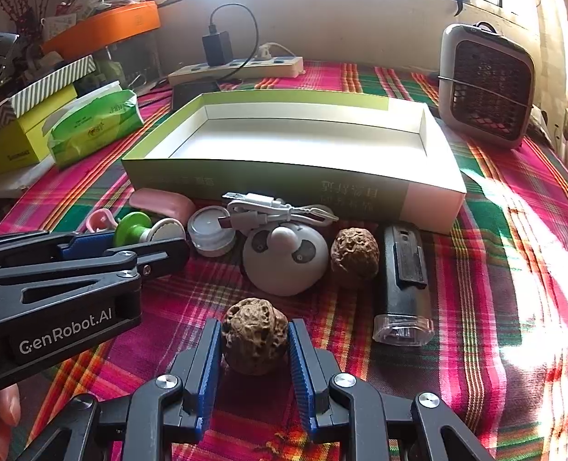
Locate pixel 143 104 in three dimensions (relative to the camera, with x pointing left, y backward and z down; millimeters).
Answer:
(237, -416, -227)

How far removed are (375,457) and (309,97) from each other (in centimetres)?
28.8

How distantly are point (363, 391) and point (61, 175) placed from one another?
392 mm

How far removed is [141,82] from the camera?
0.536m

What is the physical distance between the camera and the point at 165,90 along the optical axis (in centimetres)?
46.9

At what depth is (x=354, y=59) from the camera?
52.0 cm

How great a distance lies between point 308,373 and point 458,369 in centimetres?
8.5

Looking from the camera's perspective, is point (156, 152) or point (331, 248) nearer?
point (331, 248)

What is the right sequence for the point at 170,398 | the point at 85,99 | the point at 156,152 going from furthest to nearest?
the point at 85,99 → the point at 156,152 → the point at 170,398

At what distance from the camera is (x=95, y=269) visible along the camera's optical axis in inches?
3.35

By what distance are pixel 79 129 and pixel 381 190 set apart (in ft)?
1.196

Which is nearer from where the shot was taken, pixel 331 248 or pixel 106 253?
pixel 106 253

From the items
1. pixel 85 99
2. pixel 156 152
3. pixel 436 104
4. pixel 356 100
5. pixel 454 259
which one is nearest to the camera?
pixel 454 259

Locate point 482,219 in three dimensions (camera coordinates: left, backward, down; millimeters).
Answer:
(-150, -174, -12)

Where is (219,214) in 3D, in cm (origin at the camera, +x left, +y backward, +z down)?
(3.8, -16.4, -1.0)

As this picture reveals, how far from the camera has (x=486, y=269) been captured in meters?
0.145

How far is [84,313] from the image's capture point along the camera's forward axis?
0.063 m

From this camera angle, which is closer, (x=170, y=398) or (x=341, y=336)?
(x=170, y=398)

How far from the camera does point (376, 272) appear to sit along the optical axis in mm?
130

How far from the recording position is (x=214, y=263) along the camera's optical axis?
16.1 centimetres

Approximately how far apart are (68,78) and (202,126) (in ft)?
1.066

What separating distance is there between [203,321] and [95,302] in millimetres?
74

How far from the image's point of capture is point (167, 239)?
0.137 m
